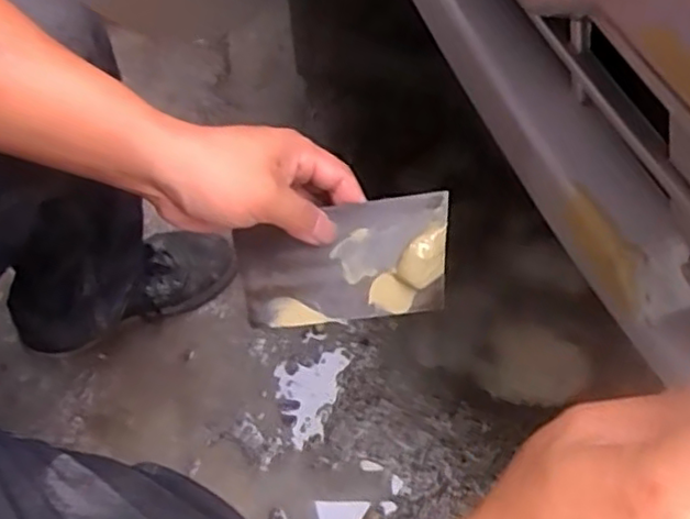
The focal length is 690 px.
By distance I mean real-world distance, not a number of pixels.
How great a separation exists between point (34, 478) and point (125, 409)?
36.6cm

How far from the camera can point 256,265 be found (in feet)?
1.470

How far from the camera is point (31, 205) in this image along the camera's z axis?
0.499 metres

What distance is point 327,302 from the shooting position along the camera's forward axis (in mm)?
447

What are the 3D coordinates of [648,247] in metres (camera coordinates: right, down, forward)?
(0.153, -0.006, 0.349)

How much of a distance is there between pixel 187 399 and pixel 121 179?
1.441ft

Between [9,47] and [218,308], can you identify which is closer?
[9,47]

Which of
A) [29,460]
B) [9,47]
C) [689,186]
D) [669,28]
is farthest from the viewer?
[29,460]

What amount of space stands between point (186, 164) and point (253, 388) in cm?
45.2

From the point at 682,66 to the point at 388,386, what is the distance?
22.69 inches

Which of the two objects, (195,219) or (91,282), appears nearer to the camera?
(195,219)

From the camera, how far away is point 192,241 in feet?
2.726

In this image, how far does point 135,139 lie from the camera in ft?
1.263

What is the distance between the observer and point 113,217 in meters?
0.613

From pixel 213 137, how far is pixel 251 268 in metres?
0.096

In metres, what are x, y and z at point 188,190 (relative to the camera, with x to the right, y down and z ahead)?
(-0.087, -0.038, 0.385)

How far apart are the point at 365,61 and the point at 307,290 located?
2.390ft

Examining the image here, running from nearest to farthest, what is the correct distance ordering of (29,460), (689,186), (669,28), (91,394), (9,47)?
(669,28) → (689,186) → (9,47) → (29,460) → (91,394)

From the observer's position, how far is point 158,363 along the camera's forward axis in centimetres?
80.4

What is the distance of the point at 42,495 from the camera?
1.350ft

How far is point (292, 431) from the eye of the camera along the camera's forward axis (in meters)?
0.753

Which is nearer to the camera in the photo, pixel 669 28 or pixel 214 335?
pixel 669 28

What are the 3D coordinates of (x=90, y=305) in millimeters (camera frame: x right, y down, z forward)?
(-256, 46, 698)
